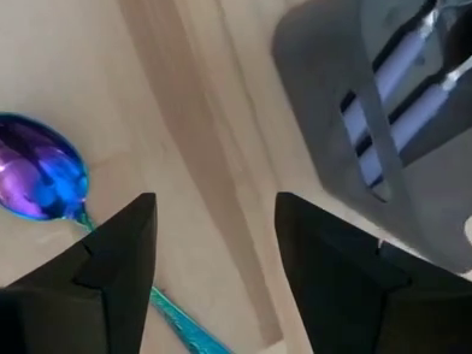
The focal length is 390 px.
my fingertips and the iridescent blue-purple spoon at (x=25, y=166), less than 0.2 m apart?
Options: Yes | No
Yes
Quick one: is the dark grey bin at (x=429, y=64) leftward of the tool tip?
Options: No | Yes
No
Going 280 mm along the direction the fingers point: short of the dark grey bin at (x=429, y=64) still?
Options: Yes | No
No
